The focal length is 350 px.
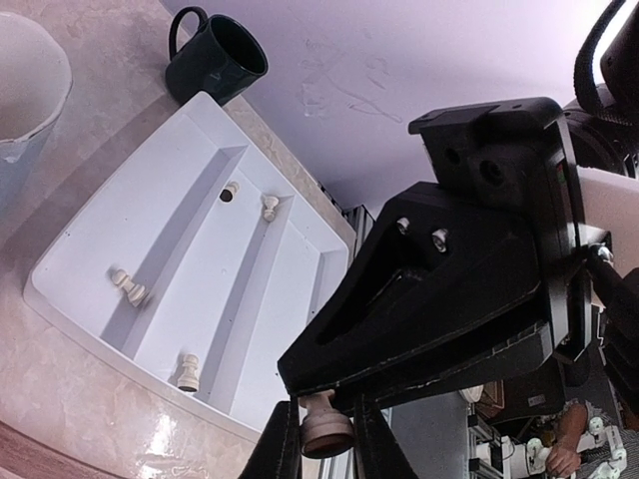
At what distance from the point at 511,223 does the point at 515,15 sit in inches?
19.89

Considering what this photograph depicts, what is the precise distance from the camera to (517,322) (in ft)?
0.288

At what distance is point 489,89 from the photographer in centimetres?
47.5

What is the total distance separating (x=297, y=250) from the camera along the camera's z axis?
1.380 feet

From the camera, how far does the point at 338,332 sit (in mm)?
103

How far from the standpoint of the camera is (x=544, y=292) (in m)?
0.082

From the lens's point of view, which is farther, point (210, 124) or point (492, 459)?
point (492, 459)

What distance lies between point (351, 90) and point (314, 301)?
12.97 inches

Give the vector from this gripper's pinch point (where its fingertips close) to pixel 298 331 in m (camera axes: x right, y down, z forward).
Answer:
(-0.025, 0.047, 0.273)

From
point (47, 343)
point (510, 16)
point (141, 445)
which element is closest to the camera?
point (47, 343)

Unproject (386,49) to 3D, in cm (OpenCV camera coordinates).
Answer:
(9.8, -28.2, 46.5)

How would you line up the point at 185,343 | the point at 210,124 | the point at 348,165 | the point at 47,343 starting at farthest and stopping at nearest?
the point at 348,165 > the point at 210,124 > the point at 185,343 > the point at 47,343

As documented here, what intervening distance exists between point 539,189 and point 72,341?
0.250m

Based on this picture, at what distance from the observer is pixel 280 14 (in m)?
0.448

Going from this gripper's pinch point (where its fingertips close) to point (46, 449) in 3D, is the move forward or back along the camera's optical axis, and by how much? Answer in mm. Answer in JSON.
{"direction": "forward", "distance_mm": 27}

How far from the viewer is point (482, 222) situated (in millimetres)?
86

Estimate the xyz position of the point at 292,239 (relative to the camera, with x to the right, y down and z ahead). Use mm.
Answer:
(-34, -1, 420)

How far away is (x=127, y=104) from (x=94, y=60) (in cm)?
6.1

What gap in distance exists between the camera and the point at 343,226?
0.562 m

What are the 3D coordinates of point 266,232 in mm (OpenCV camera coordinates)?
(-60, -9, 386)

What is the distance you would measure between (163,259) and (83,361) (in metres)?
0.106

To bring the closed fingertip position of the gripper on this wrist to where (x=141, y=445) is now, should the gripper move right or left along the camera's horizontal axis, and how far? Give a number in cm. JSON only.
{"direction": "left", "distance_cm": 12.1}

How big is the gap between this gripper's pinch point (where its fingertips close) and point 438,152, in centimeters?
8.7

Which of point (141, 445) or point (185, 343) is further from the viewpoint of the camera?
point (185, 343)

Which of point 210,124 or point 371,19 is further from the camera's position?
point 371,19

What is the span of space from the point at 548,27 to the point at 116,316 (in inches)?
24.91

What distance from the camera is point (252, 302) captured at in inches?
12.45
